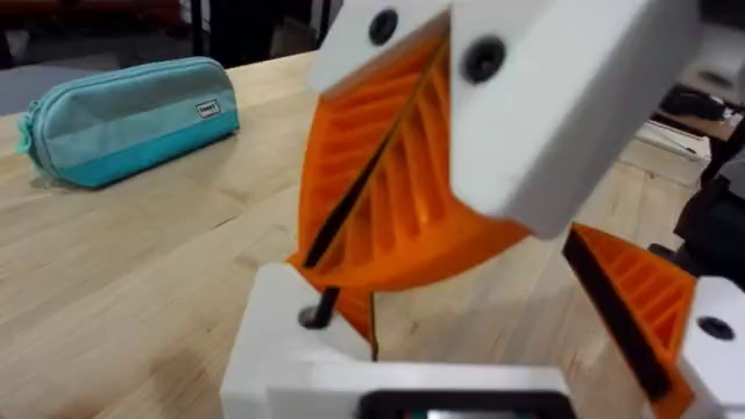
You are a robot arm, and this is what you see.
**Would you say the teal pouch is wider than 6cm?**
Yes

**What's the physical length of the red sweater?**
I don't see any red sweater in this image.

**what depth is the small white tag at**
49.3cm

